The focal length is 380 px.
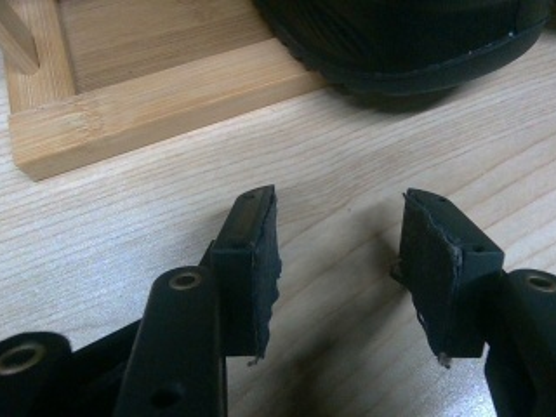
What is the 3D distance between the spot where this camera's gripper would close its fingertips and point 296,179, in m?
0.022

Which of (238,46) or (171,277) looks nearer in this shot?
(171,277)

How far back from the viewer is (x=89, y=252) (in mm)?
112

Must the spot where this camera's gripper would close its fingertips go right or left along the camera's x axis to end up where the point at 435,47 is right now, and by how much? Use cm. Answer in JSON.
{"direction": "right", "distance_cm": 2.2}

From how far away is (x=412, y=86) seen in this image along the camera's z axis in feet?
0.337

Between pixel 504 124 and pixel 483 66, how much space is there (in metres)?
0.037

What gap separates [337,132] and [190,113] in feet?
0.161

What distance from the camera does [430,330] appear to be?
7.6cm

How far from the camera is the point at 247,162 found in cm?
12.4

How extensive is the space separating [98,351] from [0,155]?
96 millimetres

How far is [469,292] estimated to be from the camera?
6.6 cm

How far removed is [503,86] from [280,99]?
0.084 meters

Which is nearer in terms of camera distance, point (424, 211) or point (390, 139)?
point (424, 211)

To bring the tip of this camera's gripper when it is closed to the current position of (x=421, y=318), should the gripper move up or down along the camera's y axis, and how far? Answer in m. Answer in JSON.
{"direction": "down", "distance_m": 0.018}

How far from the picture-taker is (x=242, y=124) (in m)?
0.130

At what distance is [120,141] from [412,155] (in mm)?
95

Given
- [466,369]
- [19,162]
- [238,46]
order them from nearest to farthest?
[466,369] → [19,162] → [238,46]

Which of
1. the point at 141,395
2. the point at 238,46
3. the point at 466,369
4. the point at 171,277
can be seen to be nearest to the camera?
the point at 141,395

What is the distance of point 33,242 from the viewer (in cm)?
11.4

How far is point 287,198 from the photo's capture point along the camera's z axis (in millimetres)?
117

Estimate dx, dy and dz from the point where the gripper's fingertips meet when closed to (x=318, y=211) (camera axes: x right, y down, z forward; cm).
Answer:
(-0.6, -0.6, 0.4)

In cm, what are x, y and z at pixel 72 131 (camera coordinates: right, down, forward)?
(-6.3, -2.4, 11.9)

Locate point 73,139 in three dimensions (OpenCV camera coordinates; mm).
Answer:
(-61, -21, 118)

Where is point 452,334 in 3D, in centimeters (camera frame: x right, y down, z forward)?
(3.3, 2.4, 6.9)

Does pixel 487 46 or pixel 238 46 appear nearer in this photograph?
pixel 487 46

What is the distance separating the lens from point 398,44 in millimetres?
95
